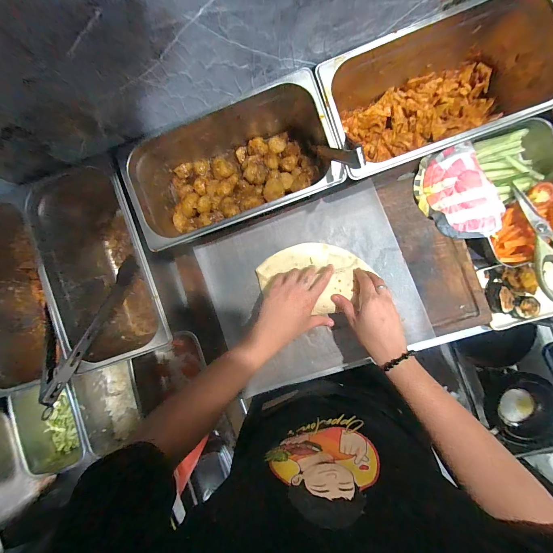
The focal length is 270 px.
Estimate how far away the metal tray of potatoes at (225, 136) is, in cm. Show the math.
Edge pixels: (131, 202), (330, 123)
Real size ~ 36.2 cm
Apparent size = sqrt((330 - 131)**2 + (202 - 123)**2) = 214 px
Distance from the camera = focal length * real size / apparent size = 270 * 36.2 / 214 = 45.7 cm
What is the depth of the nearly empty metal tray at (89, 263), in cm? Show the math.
Edge pixels: (62, 172), (121, 360)
Real size ~ 36.3 cm
Apparent size = sqrt((121 - 62)**2 + (360 - 172)**2) = 197 px
Distance from the camera = focal length * real size / apparent size = 270 * 36.3 / 197 = 49.8 cm
